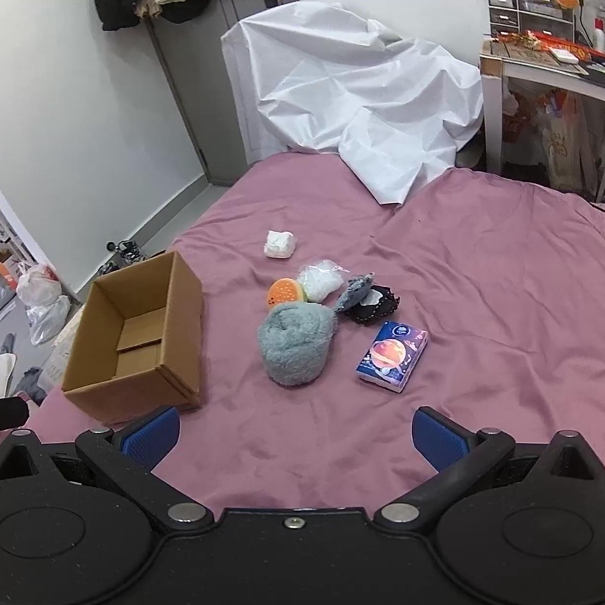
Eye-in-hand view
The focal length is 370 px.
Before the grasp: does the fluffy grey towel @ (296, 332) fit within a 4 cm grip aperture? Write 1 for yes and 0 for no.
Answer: 0
